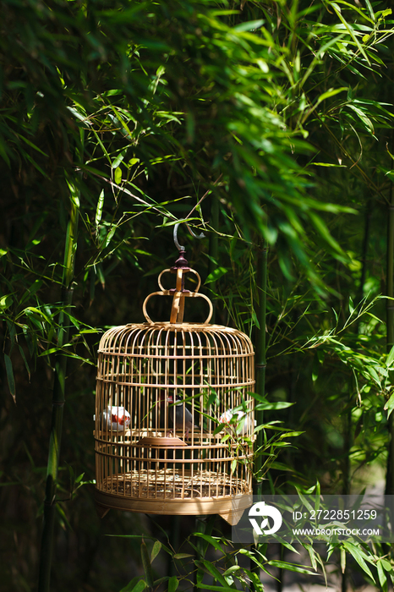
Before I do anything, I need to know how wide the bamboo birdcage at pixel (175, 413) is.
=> The width of the bamboo birdcage at pixel (175, 413) is 0.31 m.
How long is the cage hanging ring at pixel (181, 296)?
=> The physical length of the cage hanging ring at pixel (181, 296) comes to roughly 0.14 m.
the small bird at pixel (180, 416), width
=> From the image, the width of the small bird at pixel (180, 416) is estimated at 0.05 m.
